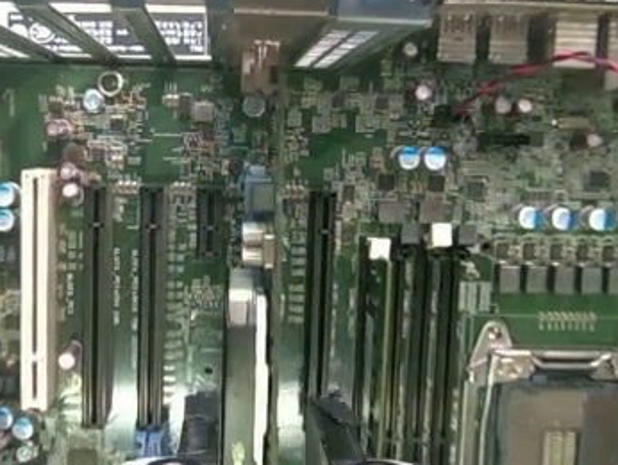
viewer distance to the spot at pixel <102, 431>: 26.1 cm.
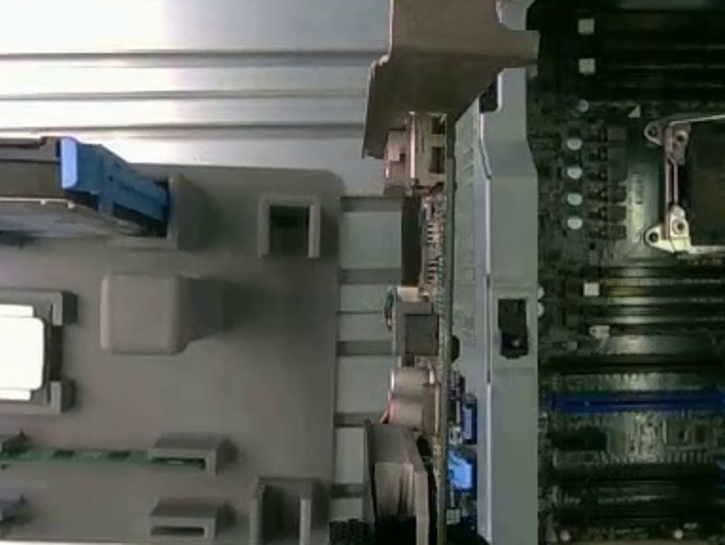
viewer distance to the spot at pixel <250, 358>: 40.8 cm.
